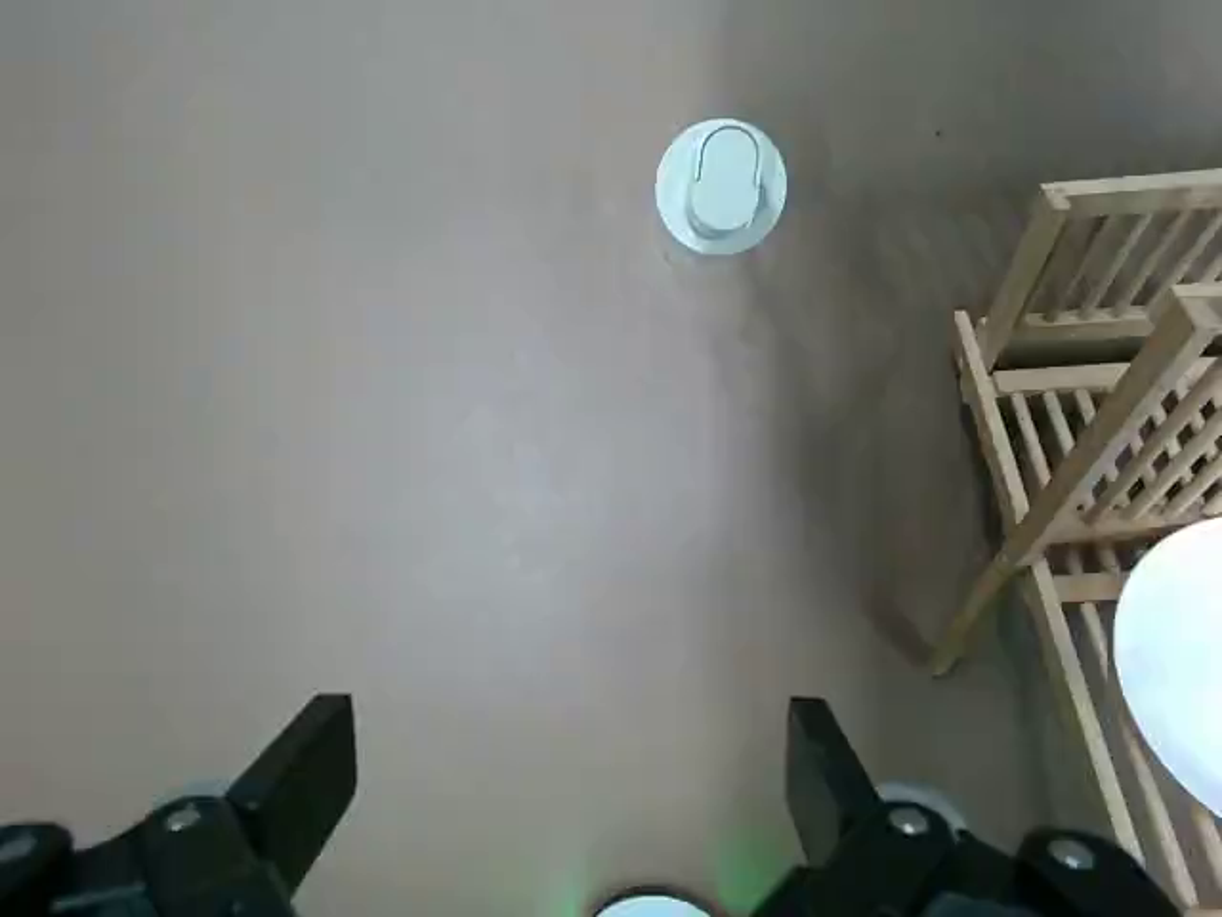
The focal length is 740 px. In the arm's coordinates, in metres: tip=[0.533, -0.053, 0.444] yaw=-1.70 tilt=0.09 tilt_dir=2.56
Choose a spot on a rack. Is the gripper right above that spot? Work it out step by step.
Rack: at (1091, 480)
Where the gripper would land: (634, 417)
Offset right in the image ≈ 0.243 m
Offset up in the image ≈ -0.005 m
Image right, in the arm's axes = (cos(yaw), sin(yaw)) = (cos(-1.70), sin(-1.70)) = (-0.129, -0.992)
Image up, in the arm's axes = (-sin(yaw), cos(yaw)) = (0.992, -0.129)
Move = offset right * image right + offset up * image up = 0.243 * (-0.129, -0.992) + (-0.005) * (0.992, -0.129) = (-0.036, -0.240) m
Target = tip + move = (0.533, -0.053) + (-0.036, -0.240) = (0.497, -0.293) m
Distance to move = sqrt((-0.036)^2 + (-0.240)^2) = 0.243 m
Lined up (within 0.02 m)? 0.243 >= 0.02, so no
